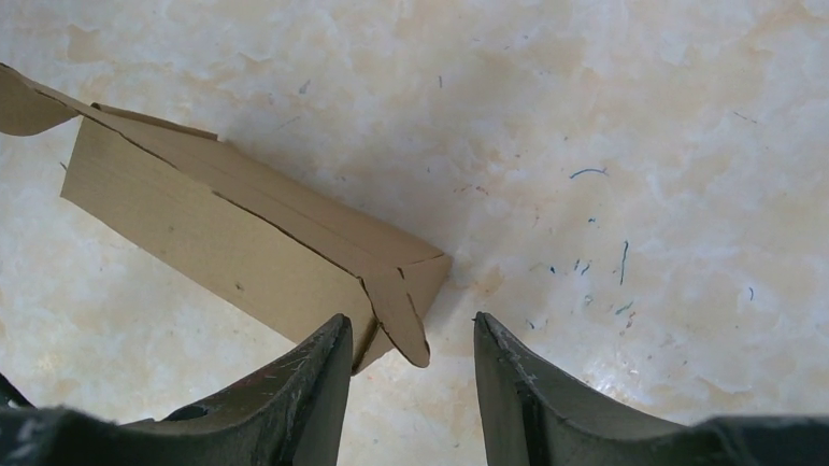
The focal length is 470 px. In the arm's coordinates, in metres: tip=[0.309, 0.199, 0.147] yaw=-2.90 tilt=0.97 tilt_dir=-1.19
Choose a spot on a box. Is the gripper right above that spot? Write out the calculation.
Box: at (238, 241)
Spot straight below the gripper: (461, 312)
Gap right in the image ≈ -0.088 m
Gap up in the image ≈ 0.033 m
Image right, in the arm's axes = (cos(yaw), sin(yaw)) = (cos(-2.90), sin(-2.90)) = (-0.971, -0.239)
Image up, in the arm's axes = (-sin(yaw), cos(yaw)) = (0.239, -0.971)
Move = gap right · image right + gap up · image up = -0.088 · (-0.971, -0.239) + 0.033 · (0.239, -0.971) = (0.093, -0.011) m
Goal = tip + move = (0.309, 0.199) + (0.093, -0.011) = (0.402, 0.188) m
Length of the move = √(0.093² + (-0.011)²) = 0.094 m
Lined up (within 0.02 m)? 0.094 ≥ 0.02, so no
